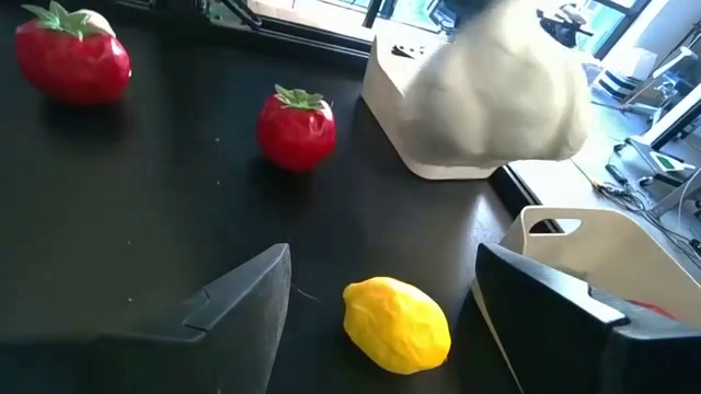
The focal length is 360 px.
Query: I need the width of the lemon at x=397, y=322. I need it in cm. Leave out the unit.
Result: 6.8
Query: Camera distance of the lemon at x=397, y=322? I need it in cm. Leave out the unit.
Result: 19.8
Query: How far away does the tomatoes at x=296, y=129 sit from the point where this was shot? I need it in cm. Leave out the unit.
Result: 28.0
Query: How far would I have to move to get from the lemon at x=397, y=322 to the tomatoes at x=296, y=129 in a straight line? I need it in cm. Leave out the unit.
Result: 16.4
